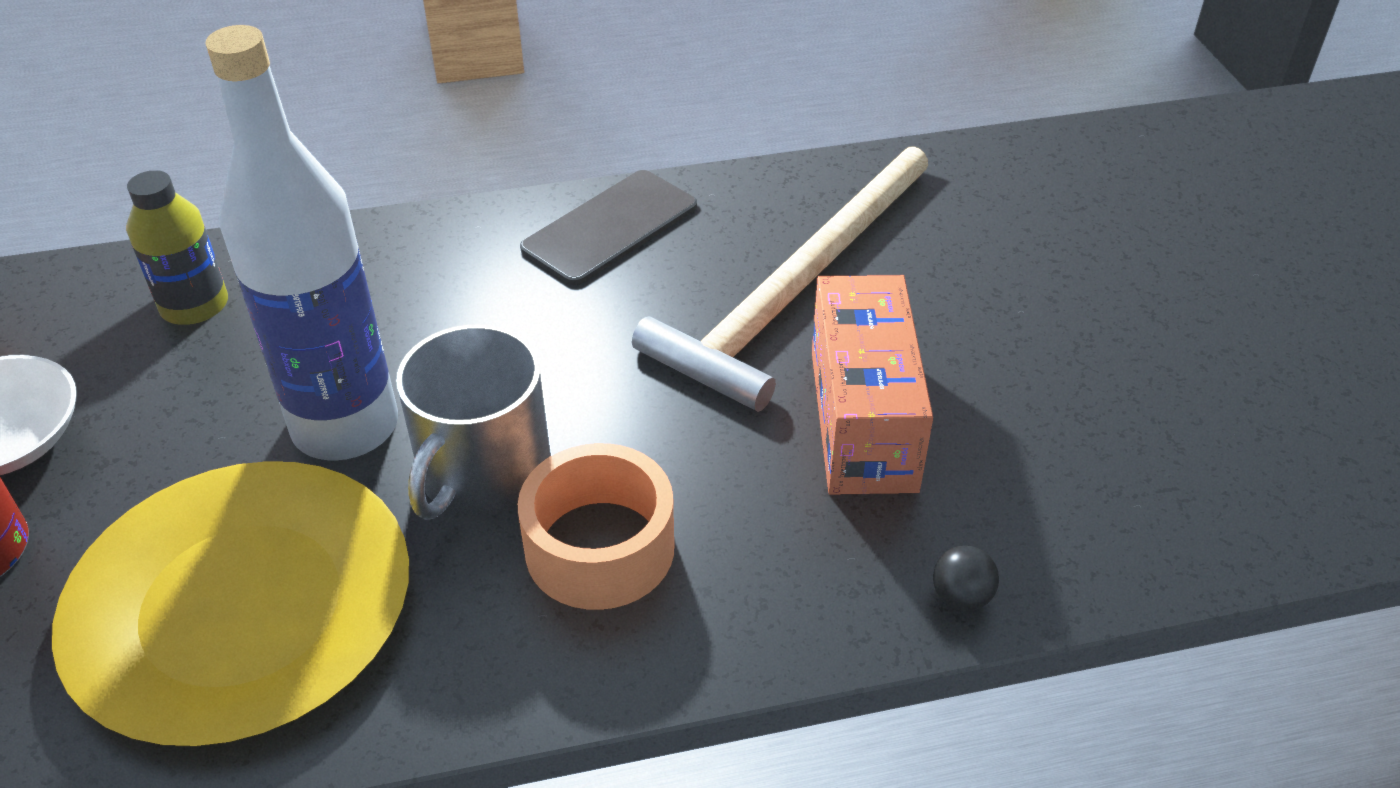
The mug near (x=475, y=448) appears at a camera distance of 807 mm.
Seen from the camera, the hammer near (x=773, y=296) lies at a depth of 972 mm.
When the surface at (x=793, y=785) and the surface at (x=718, y=347) are compared by camera distance, the farther is the surface at (x=793, y=785).
The difference in camera distance, the surface at (x=636, y=338) minus the surface at (x=99, y=715), is 216 mm.
